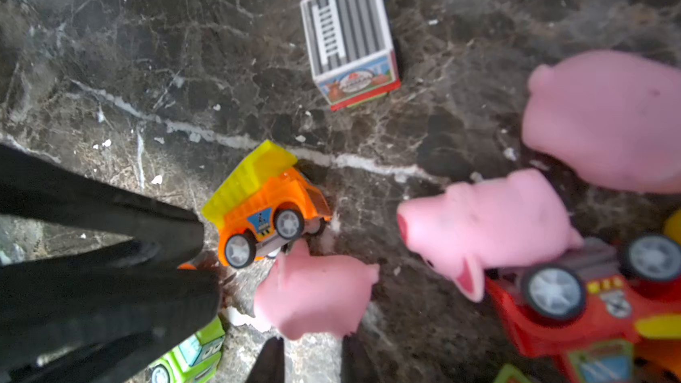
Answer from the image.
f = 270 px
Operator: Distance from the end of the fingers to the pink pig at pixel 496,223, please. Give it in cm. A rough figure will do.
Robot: Around 7 centimeters, I'd say.
